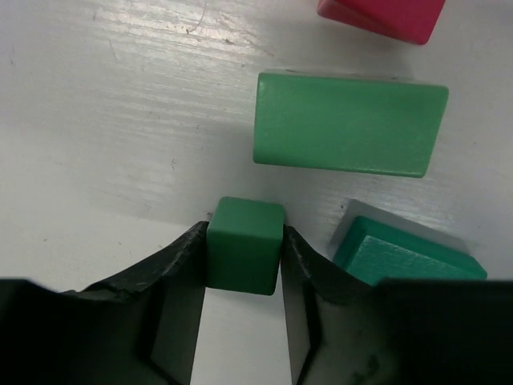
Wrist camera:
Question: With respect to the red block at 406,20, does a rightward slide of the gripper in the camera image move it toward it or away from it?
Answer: Toward it

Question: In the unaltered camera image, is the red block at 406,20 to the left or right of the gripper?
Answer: Right

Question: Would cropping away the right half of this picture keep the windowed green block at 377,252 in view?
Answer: No

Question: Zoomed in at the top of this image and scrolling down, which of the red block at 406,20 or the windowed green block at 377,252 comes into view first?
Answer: The red block

